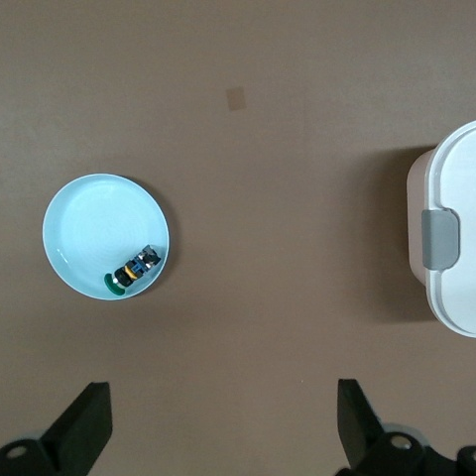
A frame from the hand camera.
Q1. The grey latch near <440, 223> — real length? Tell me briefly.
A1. Looks like 6.2 centimeters.

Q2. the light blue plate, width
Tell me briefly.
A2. 18.5 centimeters wide.

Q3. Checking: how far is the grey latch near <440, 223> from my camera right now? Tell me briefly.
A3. 39.7 centimeters or so.

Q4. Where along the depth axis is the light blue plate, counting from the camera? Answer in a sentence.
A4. It's roughly 56.3 centimeters from the lens.

